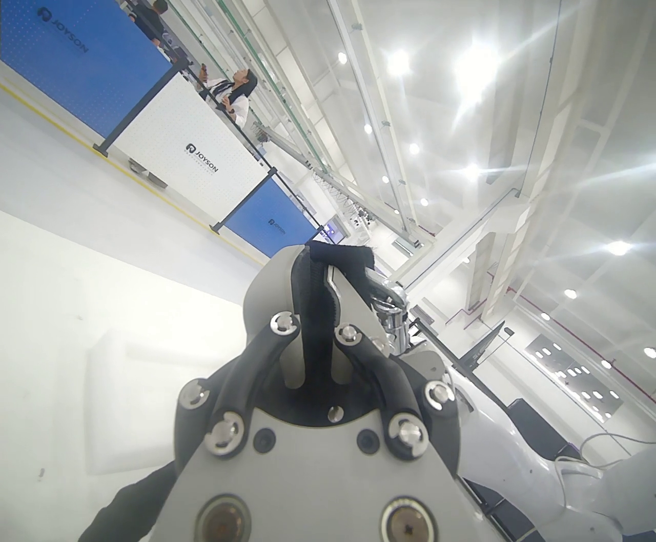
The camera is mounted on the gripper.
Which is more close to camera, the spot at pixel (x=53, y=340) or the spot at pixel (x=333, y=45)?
The spot at pixel (x=53, y=340)

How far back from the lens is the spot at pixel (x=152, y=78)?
2.06 m

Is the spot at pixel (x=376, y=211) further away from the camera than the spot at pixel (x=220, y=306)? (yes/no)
Yes

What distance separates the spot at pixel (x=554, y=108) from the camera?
2.44 m

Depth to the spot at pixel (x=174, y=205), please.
2.84 m

